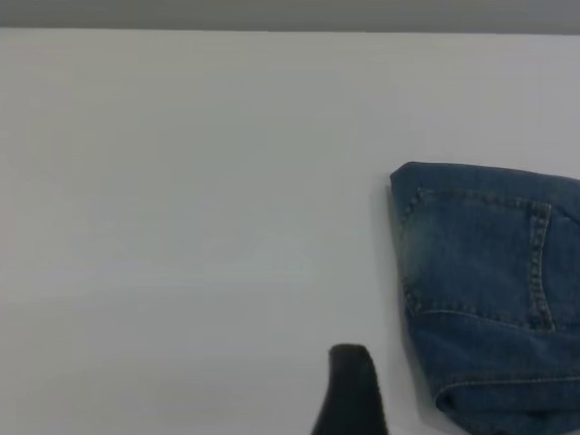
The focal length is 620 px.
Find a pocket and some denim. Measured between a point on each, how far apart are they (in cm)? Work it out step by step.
Pocket: pixel (473, 243), depth ≈ 51.6 cm
Denim: pixel (495, 241), depth ≈ 51.9 cm
Difference across the image ≈ 1.9 cm
Depth difference = 51.9 - 51.6 = 0.3 cm
Distance = √(difference across the image² + depth difference²) = √(1.9² + 0.3²) = 1.9 cm
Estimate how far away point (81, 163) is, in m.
0.569
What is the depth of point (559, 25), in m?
0.852
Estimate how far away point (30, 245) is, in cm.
51.1
